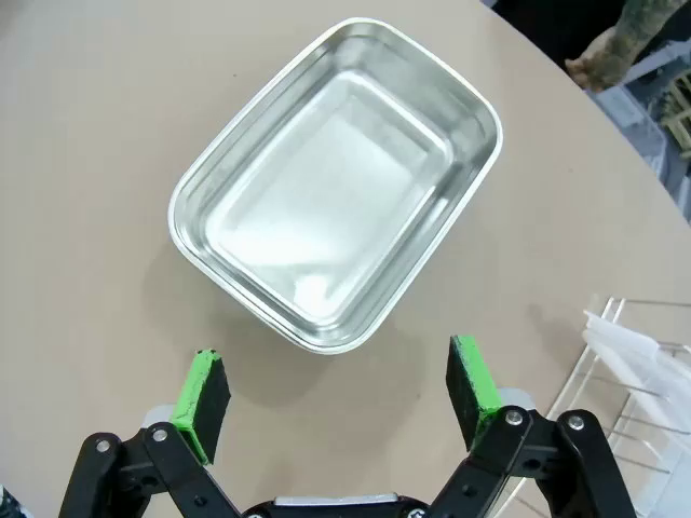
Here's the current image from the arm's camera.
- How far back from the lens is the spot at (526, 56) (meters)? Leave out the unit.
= 0.305
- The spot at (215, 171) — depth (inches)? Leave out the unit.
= 9.0
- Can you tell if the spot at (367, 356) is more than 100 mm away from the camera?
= Yes.
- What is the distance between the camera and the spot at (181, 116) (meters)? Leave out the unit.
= 0.247
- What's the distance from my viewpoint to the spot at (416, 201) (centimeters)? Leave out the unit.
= 26.5
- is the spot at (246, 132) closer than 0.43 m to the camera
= Yes.
